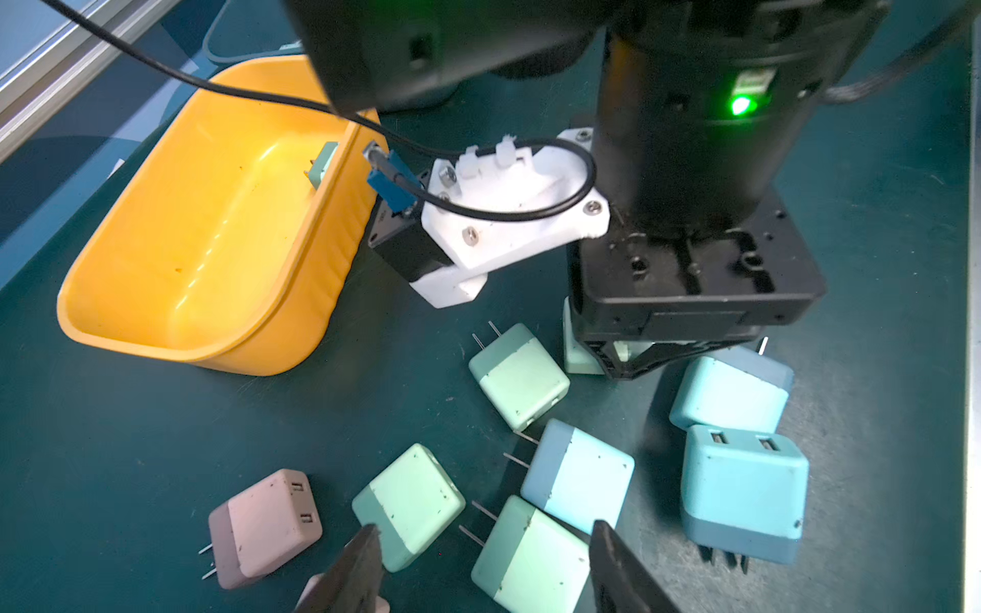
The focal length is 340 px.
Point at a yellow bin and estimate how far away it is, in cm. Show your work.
Position in the image: (297, 317)
Opposite edges: (119, 196), (344, 280)
Size in the image = sqrt((344 - 119)**2 + (280 - 196)**2) = 240 px
Physical size ~ 15.2 cm
Distance from the camera = focal length * physical size / size in the image = 340 * 15.2 / 240 = 21.5 cm
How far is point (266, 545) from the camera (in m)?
0.170
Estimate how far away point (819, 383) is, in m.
0.183
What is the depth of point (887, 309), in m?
0.191
